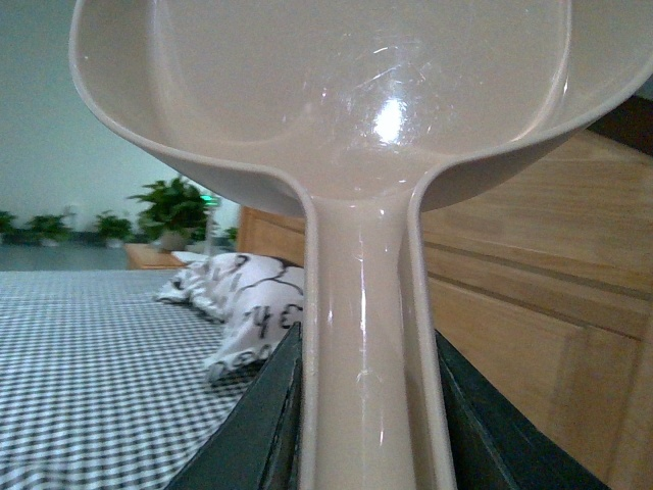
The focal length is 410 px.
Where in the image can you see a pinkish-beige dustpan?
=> (x=338, y=92)
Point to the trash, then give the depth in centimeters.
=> no trash visible
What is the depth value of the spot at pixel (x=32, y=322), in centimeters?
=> 90.4
